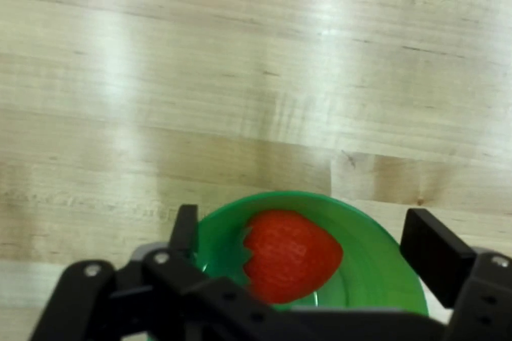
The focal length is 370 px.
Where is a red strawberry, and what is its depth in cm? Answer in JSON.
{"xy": [294, 262], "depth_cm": 18.0}
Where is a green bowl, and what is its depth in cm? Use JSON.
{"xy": [375, 281], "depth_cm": 19.2}
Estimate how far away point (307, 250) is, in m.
0.181
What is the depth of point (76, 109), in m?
0.186
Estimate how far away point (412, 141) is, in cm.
20.6
